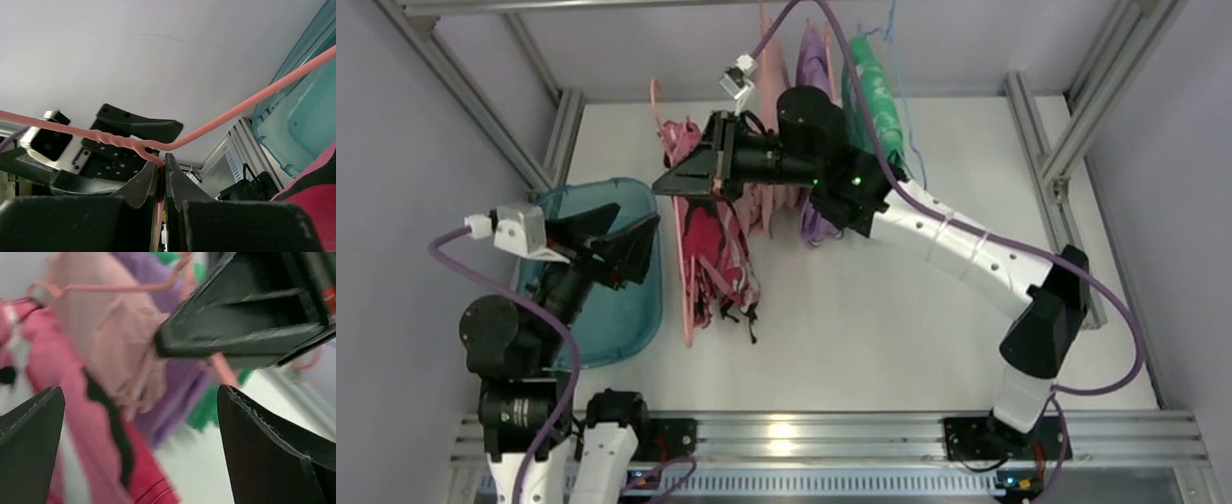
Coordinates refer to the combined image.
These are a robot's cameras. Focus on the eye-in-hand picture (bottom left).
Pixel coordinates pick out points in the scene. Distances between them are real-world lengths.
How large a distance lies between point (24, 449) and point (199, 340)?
9.5cm

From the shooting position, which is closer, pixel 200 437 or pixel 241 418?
pixel 241 418

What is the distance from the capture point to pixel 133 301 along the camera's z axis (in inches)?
15.48

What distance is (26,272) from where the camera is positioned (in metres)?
0.690

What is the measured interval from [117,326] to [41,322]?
9.1 centimetres

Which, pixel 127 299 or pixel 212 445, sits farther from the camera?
pixel 212 445

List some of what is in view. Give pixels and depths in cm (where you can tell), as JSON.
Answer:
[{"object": "hanger wire", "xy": [115, 289]}, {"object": "trousers", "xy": [70, 440], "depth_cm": 27.1}]

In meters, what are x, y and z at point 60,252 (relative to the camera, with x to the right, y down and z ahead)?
(-0.161, -0.187, 0.500)

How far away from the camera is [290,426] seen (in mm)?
101

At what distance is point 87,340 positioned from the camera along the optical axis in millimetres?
409

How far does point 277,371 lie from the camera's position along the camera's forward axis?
910mm

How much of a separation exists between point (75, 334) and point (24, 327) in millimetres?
143

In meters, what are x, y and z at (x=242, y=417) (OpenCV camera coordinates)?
(0.023, 0.012, 0.115)

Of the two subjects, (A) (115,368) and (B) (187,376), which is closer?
(A) (115,368)

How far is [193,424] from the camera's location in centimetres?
62.8

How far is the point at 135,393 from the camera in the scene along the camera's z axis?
40.0 centimetres

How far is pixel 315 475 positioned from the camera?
6.9 centimetres

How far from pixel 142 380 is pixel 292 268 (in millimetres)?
232
